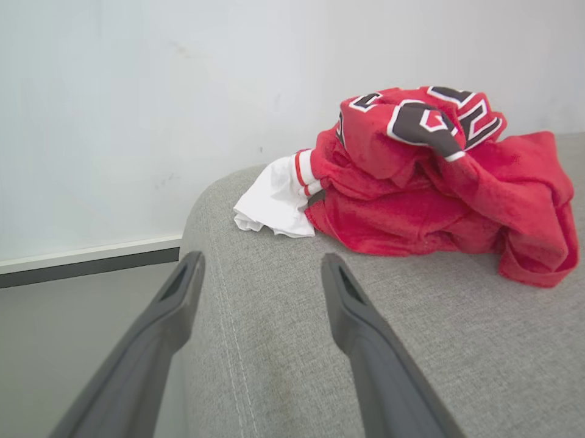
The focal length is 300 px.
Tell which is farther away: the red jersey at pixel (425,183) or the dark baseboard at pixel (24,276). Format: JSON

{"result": "dark baseboard"}

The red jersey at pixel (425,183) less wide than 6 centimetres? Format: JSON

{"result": false}

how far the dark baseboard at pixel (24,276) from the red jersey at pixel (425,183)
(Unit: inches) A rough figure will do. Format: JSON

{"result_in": 29}

